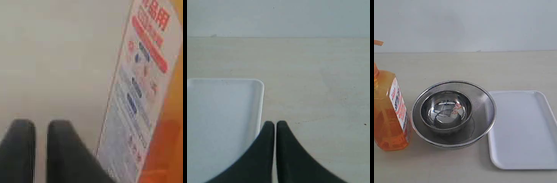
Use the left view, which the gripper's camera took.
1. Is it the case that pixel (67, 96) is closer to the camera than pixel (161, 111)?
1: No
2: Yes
1: No
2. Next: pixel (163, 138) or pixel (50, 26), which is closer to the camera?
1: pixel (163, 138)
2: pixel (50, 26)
1: pixel (163, 138)
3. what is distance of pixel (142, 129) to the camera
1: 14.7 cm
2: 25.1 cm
2: 25.1 cm
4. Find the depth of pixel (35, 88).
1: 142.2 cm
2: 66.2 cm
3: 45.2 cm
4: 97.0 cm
3: 45.2 cm
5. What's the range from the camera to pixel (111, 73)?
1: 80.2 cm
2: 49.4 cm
2: 49.4 cm
